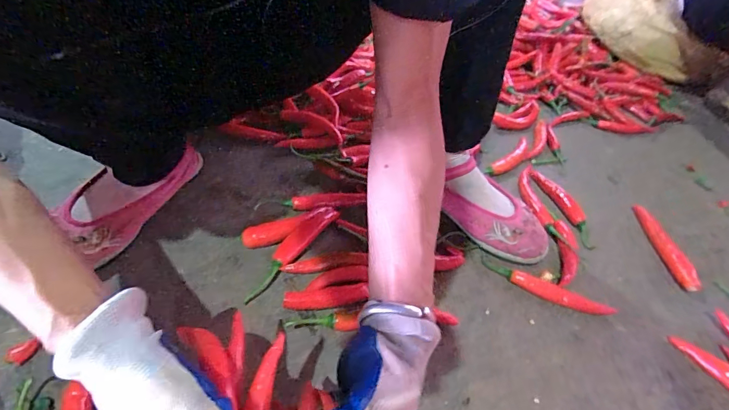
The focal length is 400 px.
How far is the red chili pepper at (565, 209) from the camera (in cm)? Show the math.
Opposite edges: (532, 168), (594, 248)
True size ≈ 14.5 cm
Size in pixels = √((594 - 532)² + (248 - 168)²) = 101 px
Distance = focal length · true size / size in pixels = 400 · 14.5 / 101 = 57.4 cm
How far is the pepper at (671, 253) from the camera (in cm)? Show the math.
Opposite edges: (637, 204), (696, 291)
True size ≈ 13.9 cm
Size in pixels = √((696 - 637)² + (291 - 204)²) = 105 px
Distance = focal length · true size / size in pixels = 400 · 13.9 / 105 = 53.0 cm
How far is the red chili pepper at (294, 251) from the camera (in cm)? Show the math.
Opposite edges: (244, 303), (338, 210)
True size ≈ 15.2 cm
Size in pixels = √((338 - 244)² + (303 - 210)²) = 132 px
Distance = focal length · true size / size in pixels = 400 · 15.2 / 132 = 46.1 cm
